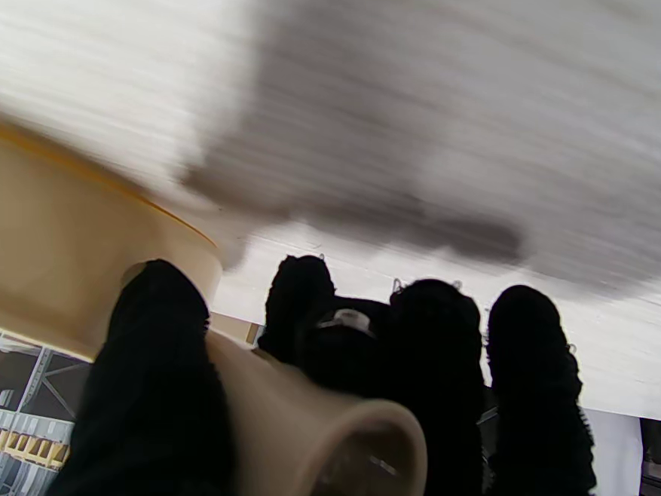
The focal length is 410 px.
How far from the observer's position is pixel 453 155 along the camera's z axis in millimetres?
72

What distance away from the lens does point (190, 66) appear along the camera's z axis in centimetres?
7.2

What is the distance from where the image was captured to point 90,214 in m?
0.13

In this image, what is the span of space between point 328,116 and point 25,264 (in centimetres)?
9.9

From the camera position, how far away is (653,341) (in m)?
0.14

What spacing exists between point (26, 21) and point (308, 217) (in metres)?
0.07

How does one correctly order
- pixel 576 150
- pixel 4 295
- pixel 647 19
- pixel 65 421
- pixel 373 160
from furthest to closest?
pixel 65 421
pixel 4 295
pixel 373 160
pixel 576 150
pixel 647 19

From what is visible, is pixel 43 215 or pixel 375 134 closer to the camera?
pixel 375 134

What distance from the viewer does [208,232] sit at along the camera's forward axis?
179mm

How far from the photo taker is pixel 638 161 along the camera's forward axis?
0.188 feet

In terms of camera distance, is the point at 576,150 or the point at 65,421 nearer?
the point at 576,150

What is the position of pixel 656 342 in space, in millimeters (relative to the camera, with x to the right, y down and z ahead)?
(124, 36, 142)

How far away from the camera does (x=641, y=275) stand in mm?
93

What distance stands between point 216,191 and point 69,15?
6.1 centimetres

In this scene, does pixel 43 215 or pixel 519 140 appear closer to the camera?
pixel 519 140

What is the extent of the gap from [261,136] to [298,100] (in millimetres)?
19

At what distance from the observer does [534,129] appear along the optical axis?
5.9 cm

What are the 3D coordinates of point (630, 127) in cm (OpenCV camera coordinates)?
(4.1, -1.6, 5.2)

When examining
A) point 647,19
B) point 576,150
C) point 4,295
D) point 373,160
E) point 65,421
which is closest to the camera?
point 647,19

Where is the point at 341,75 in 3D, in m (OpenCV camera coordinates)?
(0.002, -0.025, 0.062)

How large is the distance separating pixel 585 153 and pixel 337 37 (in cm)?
4.0

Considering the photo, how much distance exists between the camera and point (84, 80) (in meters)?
0.09

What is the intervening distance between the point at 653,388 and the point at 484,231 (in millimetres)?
236
